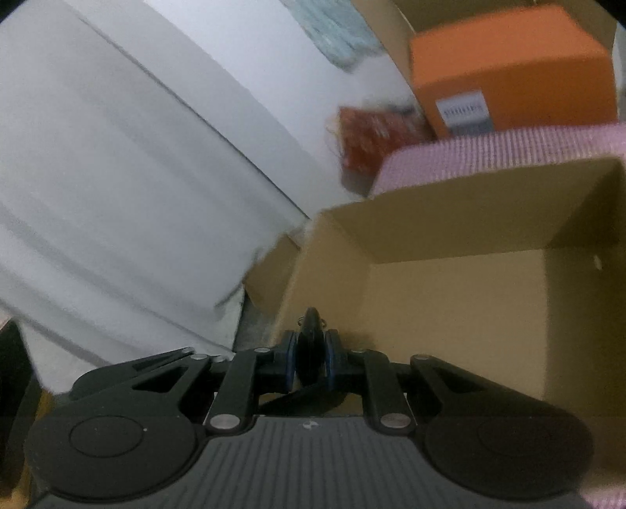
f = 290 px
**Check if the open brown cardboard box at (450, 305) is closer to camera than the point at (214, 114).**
Yes.

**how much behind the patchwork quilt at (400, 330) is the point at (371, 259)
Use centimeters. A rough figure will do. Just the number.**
Patchwork quilt not visible.

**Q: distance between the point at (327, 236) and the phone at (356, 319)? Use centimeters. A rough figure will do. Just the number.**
Not in the image.

